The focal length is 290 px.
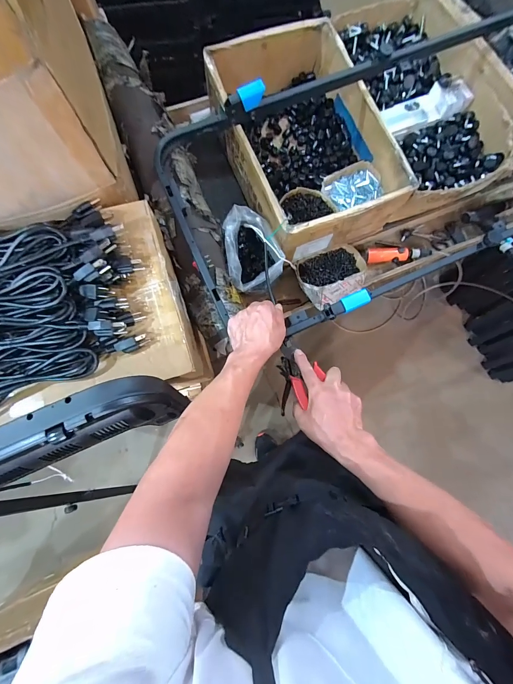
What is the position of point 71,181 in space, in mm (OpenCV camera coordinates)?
(-303, -263, 481)

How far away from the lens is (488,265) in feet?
4.766

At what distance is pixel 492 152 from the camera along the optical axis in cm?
81.9

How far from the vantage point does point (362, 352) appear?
149.5cm

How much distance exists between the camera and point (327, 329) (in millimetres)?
1420

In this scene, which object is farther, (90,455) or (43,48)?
(90,455)

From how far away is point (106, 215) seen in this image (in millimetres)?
511

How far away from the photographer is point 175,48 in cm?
154.6

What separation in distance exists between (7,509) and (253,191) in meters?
0.938

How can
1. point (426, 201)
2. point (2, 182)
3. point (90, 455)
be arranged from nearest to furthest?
point (2, 182), point (426, 201), point (90, 455)

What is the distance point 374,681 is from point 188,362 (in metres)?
0.409

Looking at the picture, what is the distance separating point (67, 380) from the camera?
485 mm

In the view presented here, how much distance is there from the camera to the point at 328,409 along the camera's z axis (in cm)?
46.7

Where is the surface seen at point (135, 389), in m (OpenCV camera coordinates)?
(-0.180, 0.071, 0.438)

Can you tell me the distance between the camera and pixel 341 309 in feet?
1.784

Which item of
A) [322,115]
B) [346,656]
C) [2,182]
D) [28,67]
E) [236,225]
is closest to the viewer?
[346,656]

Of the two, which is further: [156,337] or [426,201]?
[426,201]

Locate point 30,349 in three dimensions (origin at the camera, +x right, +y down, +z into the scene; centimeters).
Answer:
(-35.7, 1.2, 46.3)

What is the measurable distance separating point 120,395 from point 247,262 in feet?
1.471

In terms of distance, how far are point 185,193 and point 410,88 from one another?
76.4 cm

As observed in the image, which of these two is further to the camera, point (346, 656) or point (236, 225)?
point (236, 225)

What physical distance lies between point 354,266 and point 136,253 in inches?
21.75

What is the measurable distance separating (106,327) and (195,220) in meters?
0.308
